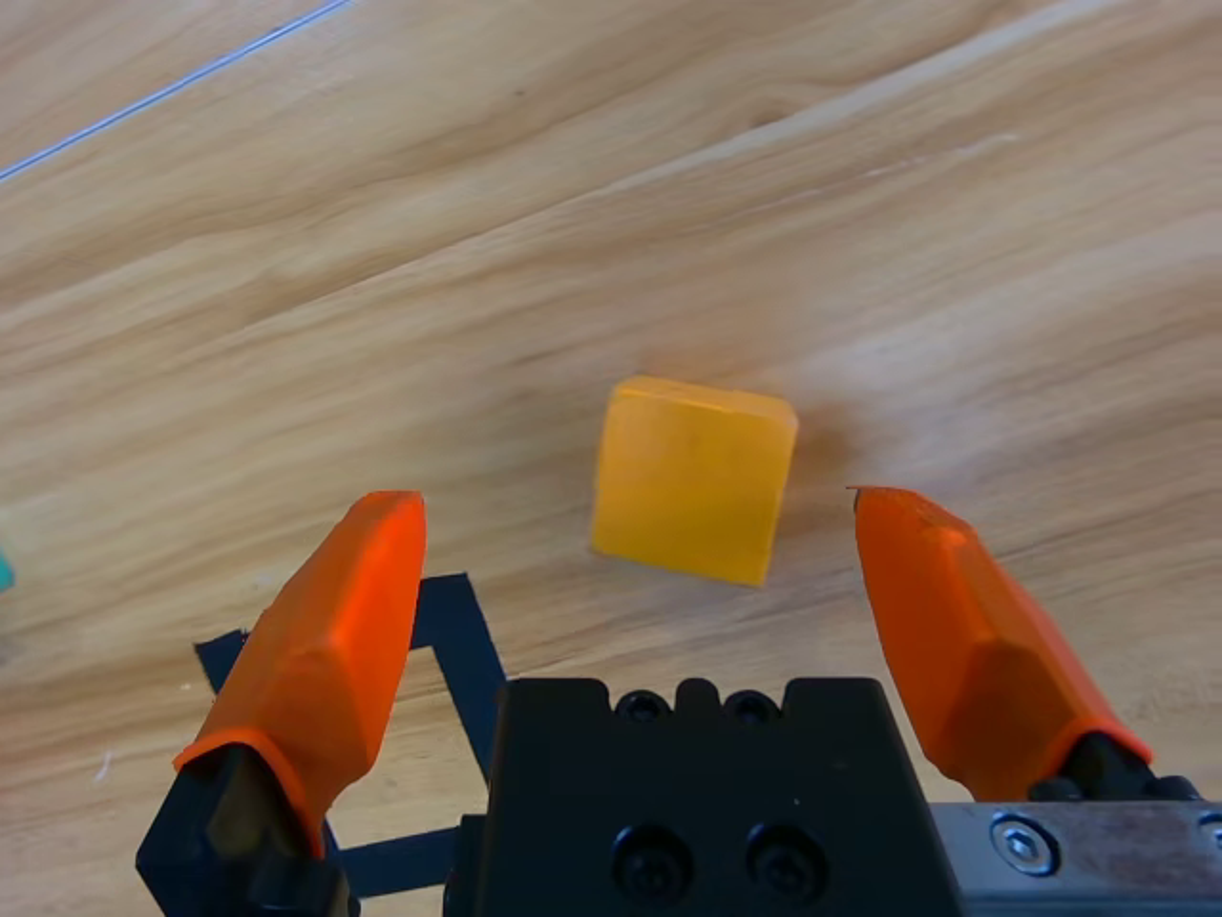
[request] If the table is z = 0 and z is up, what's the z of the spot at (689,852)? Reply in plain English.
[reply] Its height is 14.1 centimetres.
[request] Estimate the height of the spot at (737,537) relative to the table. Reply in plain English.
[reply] Its height is 3.9 centimetres.
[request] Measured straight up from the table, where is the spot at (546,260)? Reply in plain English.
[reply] It's 0.0 centimetres up.
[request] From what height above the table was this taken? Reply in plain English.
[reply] The camera is at 19.7 centimetres.
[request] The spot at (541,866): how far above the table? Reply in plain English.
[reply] It's 14.5 centimetres up.
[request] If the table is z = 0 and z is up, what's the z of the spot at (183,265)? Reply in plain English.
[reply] Its height is 0.0 centimetres.
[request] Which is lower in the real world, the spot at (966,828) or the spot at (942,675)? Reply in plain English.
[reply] It's the spot at (942,675).
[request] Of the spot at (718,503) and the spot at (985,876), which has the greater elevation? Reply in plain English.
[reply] It's the spot at (985,876).
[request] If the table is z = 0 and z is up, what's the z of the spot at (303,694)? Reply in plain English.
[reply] It's 12.0 centimetres up.
